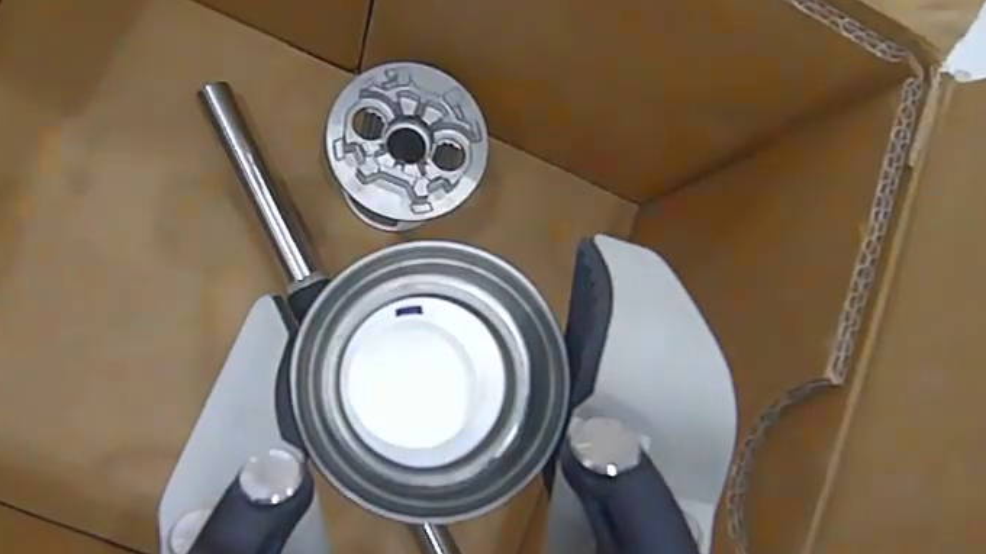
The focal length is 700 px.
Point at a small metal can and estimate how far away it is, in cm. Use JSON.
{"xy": [429, 363], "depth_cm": 9.6}
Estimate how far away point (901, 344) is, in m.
0.17
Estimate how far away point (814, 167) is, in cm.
21.3
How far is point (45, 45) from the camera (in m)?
0.28
